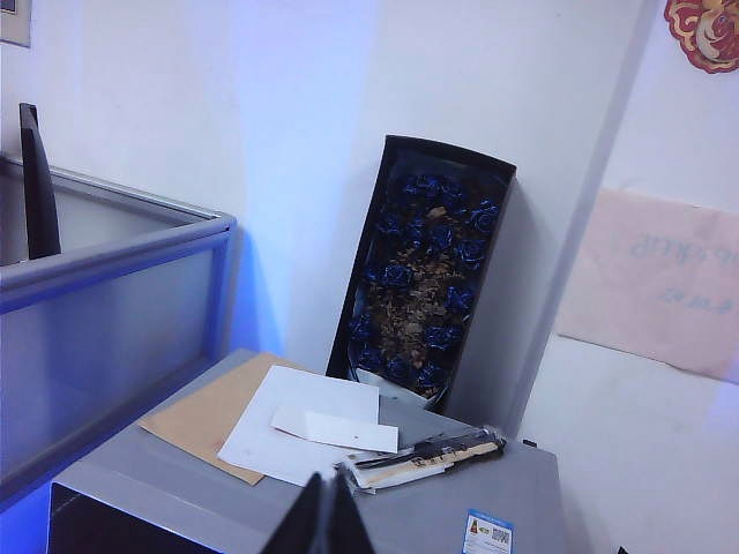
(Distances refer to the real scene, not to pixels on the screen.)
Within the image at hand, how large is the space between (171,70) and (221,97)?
114mm

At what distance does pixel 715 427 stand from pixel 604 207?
335 millimetres

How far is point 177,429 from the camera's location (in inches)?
21.17

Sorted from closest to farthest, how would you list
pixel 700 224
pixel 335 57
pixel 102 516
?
pixel 102 516
pixel 700 224
pixel 335 57

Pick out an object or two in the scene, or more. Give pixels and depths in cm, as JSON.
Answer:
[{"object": "brown envelope", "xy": [206, 413], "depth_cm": 57.3}]

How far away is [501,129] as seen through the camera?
2.866 ft

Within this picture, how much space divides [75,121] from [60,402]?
0.66 meters

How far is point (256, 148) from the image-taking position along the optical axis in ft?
3.25

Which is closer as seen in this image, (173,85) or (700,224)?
(700,224)

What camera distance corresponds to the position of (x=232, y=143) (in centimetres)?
100.3

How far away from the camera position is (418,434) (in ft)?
2.05

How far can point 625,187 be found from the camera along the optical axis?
684 mm

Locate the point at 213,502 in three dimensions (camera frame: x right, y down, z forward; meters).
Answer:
(-0.142, 0.198, 0.460)

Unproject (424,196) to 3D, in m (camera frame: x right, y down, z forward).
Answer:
(0.079, -0.129, 0.864)

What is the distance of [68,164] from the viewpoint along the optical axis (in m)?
1.13

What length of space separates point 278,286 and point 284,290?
14 mm

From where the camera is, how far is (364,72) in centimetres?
91.0

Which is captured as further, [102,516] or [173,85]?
[173,85]
